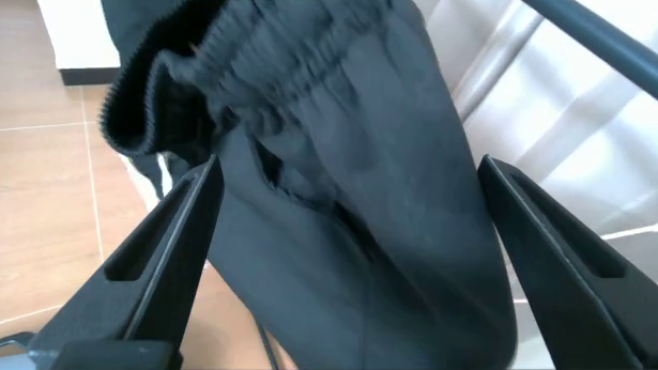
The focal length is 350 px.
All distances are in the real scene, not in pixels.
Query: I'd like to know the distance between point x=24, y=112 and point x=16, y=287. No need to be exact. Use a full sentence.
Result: As the crow flies, point x=24, y=112 to point x=16, y=287 is 0.8m.
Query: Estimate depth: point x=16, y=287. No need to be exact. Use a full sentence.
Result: The photo places point x=16, y=287 at a depth of 1.1m.
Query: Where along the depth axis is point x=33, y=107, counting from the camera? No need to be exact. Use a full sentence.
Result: Seen from the camera, point x=33, y=107 lies at a depth of 1.5m.
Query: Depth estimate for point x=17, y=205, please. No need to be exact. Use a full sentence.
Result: From where the picture was taken, point x=17, y=205 is about 1.2m away.
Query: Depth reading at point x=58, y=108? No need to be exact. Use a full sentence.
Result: Seen from the camera, point x=58, y=108 lies at a depth of 1.5m.
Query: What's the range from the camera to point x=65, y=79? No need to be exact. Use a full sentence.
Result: Point x=65, y=79 appears at a camera distance of 1.6m.
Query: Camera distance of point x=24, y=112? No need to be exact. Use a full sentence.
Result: Measured from the camera, point x=24, y=112 is 1.4m away.
